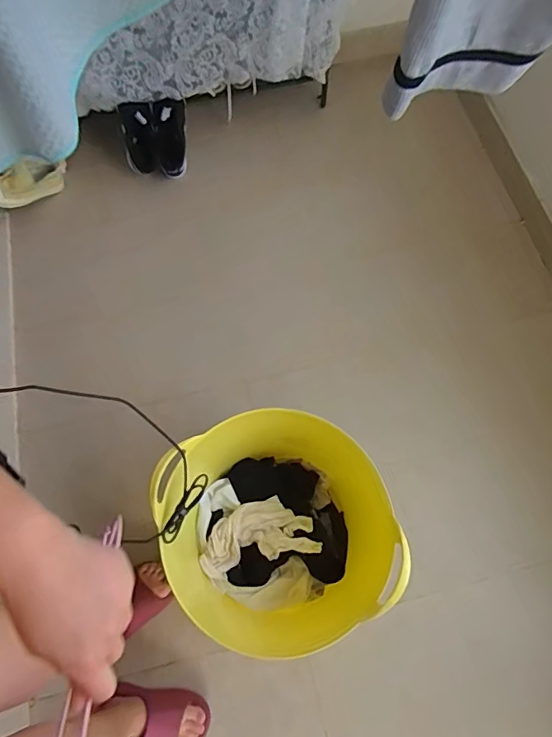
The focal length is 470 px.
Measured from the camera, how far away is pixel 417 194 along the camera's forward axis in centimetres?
127.6

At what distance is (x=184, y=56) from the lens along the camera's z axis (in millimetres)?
1101

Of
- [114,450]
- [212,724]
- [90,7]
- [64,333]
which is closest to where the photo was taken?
[90,7]

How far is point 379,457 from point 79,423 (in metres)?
0.748

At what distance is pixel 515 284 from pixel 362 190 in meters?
0.480

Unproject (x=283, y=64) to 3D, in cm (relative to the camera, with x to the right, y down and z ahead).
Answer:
(1.8, -77.2, 119.4)

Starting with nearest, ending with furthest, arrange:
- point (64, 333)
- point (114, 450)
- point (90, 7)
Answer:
point (90, 7)
point (114, 450)
point (64, 333)

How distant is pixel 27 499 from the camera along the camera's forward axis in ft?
1.048

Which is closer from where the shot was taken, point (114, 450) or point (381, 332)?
point (114, 450)

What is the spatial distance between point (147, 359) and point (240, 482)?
423mm

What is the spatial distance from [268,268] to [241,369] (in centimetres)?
31.2

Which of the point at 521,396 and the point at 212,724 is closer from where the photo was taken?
the point at 212,724

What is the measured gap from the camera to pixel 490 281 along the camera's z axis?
4.100 ft

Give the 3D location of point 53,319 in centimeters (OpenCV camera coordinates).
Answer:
(-59.0, -13.0, 124.9)

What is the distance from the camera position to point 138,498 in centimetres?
111.1

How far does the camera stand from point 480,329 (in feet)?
4.058

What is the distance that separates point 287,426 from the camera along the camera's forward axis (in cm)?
93.1

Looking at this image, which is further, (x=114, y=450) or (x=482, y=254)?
(x=482, y=254)

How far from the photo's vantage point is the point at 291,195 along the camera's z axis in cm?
131.2

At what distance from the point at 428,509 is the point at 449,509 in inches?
2.04

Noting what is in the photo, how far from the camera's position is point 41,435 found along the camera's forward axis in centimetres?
108.4

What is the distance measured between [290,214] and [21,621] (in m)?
1.197

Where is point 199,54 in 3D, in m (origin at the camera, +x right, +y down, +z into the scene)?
(-0.181, -0.743, 1.114)
